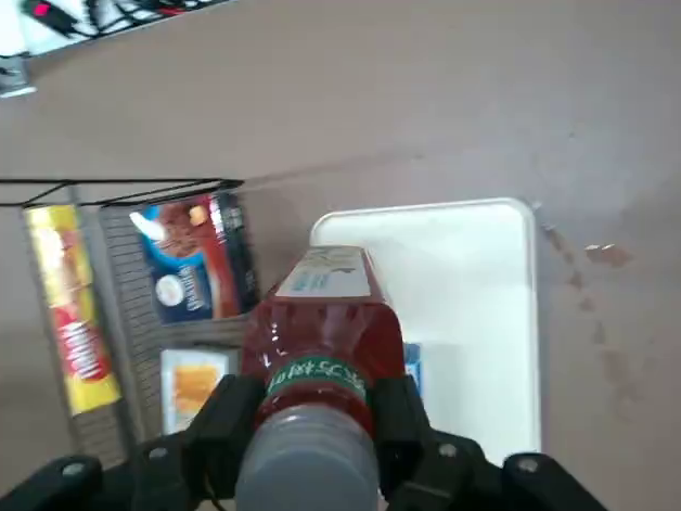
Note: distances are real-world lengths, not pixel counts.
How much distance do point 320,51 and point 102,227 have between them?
1.335 feet

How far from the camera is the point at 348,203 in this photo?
53.5cm

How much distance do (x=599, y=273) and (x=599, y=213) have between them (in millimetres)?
69

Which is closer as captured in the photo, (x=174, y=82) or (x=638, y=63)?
(x=638, y=63)

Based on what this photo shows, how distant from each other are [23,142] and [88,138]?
0.122m

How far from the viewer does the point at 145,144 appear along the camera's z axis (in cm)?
59.6

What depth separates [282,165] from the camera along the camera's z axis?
1.806 ft

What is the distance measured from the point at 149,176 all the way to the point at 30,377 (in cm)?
41.3

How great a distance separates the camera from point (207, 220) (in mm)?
512

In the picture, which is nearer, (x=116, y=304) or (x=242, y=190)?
(x=242, y=190)

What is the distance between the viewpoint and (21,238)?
673 mm

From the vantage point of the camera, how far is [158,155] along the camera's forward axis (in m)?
0.593

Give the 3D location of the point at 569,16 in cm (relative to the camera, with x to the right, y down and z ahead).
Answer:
(24.9, -25.9, 45.2)

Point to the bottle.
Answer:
(324,322)

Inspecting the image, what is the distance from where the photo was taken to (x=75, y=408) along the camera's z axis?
39.7cm

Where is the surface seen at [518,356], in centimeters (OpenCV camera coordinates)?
(21.8, 12.3, 50.6)

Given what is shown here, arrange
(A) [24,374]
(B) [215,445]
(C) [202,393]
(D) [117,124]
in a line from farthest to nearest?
(A) [24,374] > (D) [117,124] > (C) [202,393] > (B) [215,445]

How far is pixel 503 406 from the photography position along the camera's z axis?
0.517 meters
